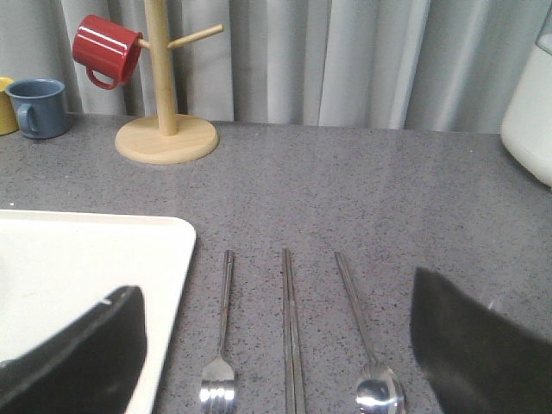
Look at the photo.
To get the fork at column 217, row 392 sliding toward the spoon at column 380, row 392, which side of it do I hit, right or left, camera view?
left

With left and right reversed by mistake, which of the fork at column 217, row 392 or the spoon at column 380, row 392 would be picked as 'the one on the right'?
the fork

